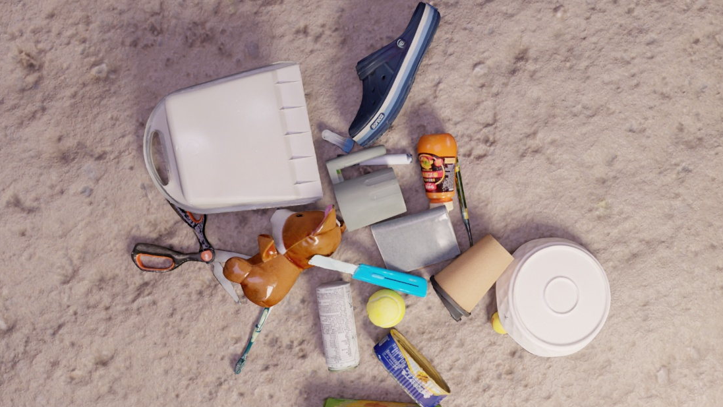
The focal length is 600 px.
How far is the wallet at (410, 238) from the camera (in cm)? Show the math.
Edges: (379, 251), (453, 229)
Actual size across the view ~ 13.1 cm
Apparent size = sqrt((453 - 379)**2 + (251 - 229)**2) = 77 px
Depth = focal length * actual size / apparent size = 600 * 13.1 / 77 = 102.1 cm
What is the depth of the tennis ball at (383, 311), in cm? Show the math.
Edges: (385, 288), (385, 328)
Actual size across the view ~ 6.7 cm
Apparent size = 328 - 288 = 40 px
Depth = focal length * actual size / apparent size = 600 * 6.7 / 40 = 100.5 cm
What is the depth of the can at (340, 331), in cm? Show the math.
Edges: (331, 281), (343, 370)
Actual size across the view ~ 15.1 cm
Apparent size = sqrt((343 - 331)**2 + (370 - 281)**2) = 90 px
Depth = focal length * actual size / apparent size = 600 * 15.1 / 90 = 100.7 cm
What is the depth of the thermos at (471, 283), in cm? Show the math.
Edges: (442, 302), (508, 252)
Actual size across the view ~ 13.9 cm
Apparent size = sqrt((508 - 442)**2 + (302 - 252)**2) = 83 px
Depth = focal length * actual size / apparent size = 600 * 13.9 / 83 = 100.5 cm
